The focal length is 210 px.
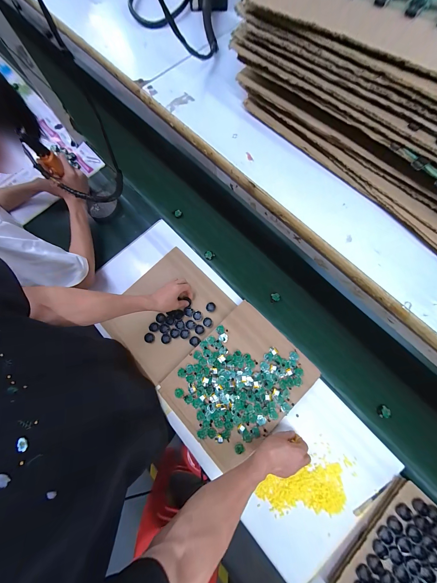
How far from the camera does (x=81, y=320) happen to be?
0.42m

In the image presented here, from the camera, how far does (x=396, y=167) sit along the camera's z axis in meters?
0.20

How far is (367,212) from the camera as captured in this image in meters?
0.23

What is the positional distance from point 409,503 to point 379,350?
355mm

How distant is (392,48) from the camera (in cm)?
15.2

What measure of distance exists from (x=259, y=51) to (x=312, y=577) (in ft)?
3.14

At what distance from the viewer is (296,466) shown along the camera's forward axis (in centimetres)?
45.5

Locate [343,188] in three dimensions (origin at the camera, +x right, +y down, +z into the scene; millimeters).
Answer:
(143, -116, 237)

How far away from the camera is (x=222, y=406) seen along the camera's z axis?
539 millimetres

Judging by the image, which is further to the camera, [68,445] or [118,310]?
[118,310]

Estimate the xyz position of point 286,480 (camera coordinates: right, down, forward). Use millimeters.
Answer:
(175, 489, 519)

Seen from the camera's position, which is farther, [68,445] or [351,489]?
[351,489]

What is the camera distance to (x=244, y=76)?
242 millimetres

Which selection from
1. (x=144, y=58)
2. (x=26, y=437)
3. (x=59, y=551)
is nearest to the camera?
(x=59, y=551)

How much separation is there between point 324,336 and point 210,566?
55.5 centimetres

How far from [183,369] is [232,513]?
0.31 metres

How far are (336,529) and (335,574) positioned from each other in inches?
2.92

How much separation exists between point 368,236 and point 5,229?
2.150 feet

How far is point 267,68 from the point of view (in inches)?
8.32

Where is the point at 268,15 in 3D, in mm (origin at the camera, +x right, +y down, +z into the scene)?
(42, -229, 177)

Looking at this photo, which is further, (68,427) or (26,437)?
(68,427)

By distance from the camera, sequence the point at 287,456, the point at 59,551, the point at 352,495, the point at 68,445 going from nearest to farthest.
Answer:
the point at 59,551 → the point at 68,445 → the point at 287,456 → the point at 352,495

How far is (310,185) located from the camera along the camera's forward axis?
0.873 feet
